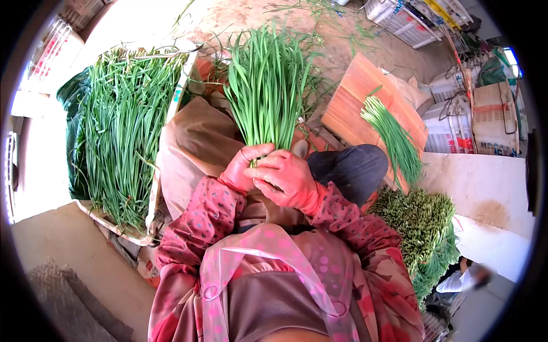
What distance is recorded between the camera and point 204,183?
1.064 ft

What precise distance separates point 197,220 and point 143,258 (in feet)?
2.037

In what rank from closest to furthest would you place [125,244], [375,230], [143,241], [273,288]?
[273,288]
[375,230]
[143,241]
[125,244]

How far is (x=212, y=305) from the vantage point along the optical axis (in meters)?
0.161

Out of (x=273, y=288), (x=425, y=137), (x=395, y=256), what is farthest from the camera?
(x=425, y=137)

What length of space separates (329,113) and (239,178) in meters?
0.390

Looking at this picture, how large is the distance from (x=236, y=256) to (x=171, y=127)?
327mm

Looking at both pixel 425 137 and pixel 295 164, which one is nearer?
pixel 295 164

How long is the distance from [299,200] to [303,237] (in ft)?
0.207

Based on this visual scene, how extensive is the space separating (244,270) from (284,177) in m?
0.152

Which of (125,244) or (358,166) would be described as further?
(125,244)

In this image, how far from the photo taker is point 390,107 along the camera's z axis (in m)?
0.579

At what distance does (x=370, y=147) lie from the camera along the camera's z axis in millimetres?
467

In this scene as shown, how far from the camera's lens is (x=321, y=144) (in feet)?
2.789

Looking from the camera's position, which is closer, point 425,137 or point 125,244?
point 125,244

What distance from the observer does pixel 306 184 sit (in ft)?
0.960

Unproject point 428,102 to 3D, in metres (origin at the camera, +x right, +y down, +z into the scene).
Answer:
(1.300, -0.579, 0.925)

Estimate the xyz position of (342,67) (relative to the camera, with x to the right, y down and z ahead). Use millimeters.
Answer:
(409, -612, 830)

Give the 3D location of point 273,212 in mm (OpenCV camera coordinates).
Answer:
(2, 84, 360)

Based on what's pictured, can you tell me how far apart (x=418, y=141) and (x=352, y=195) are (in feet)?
1.784

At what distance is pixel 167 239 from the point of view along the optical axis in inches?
11.57

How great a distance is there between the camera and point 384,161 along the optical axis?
17.23 inches

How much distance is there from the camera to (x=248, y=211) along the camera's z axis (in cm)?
37.3
